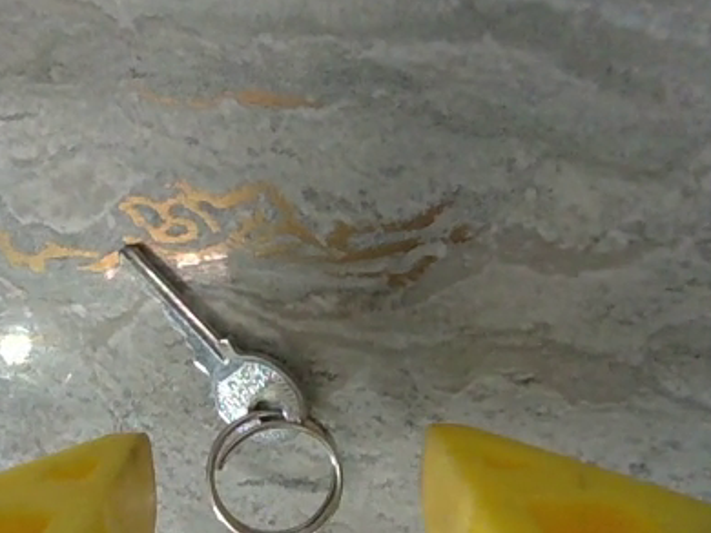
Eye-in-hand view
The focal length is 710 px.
Work out how far the gripper fingertips are from the key at x=226, y=367. Measure in millimeters.

24

